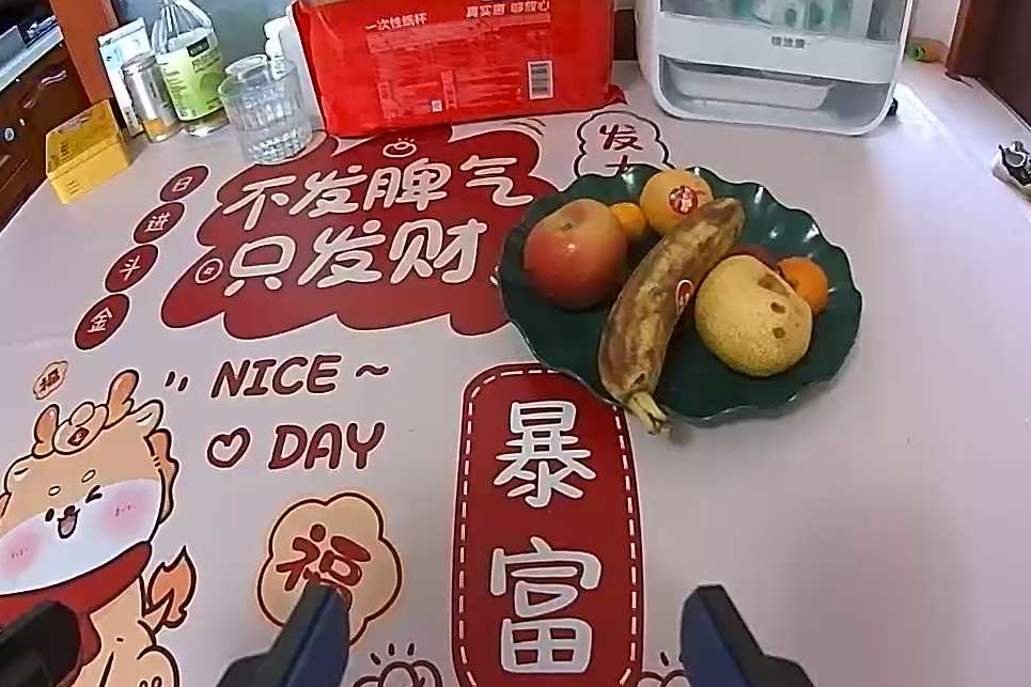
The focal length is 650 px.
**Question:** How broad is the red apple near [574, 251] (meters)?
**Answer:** 0.065 m

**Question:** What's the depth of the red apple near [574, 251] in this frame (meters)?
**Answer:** 0.380 m

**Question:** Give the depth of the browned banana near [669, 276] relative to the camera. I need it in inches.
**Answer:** 13.7 in

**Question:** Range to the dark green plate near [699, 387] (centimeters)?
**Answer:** 36.3 cm

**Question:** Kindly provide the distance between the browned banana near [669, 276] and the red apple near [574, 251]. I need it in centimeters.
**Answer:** 6.3 cm

